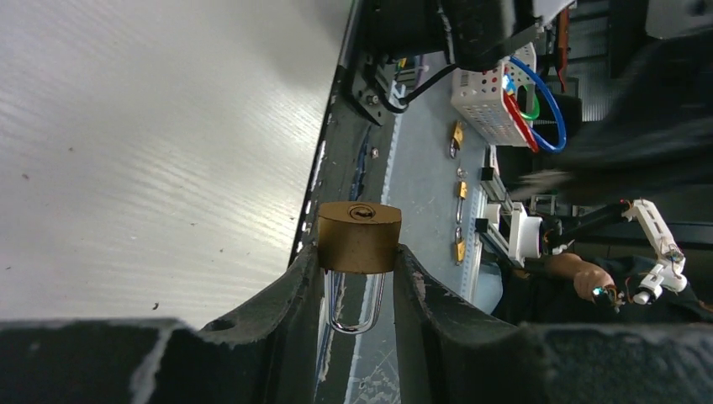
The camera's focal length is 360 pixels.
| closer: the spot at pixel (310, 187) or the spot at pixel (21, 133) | the spot at pixel (21, 133) |
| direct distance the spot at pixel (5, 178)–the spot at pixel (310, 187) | 19 cm |
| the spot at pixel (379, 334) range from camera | 41 cm |
